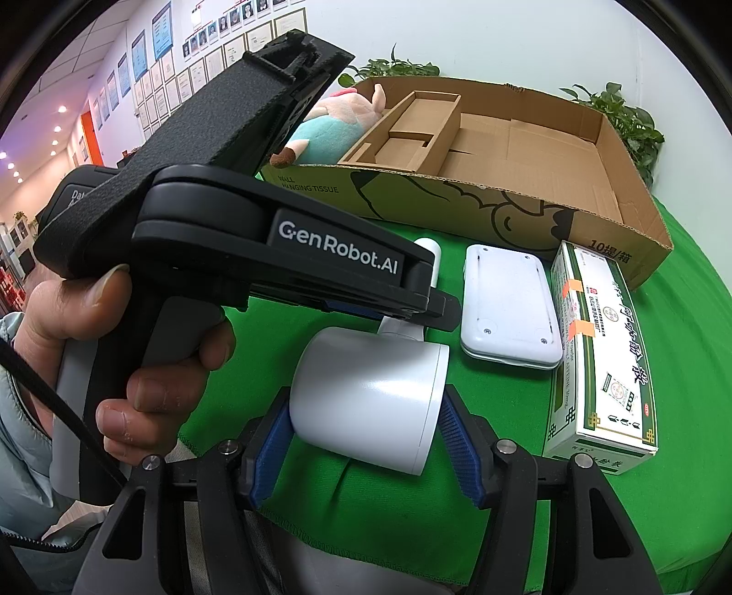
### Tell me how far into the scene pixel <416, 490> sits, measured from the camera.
Around 0.119 metres.

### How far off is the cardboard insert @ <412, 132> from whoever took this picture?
Around 0.284 metres.

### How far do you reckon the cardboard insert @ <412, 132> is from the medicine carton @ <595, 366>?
Around 0.311 metres.

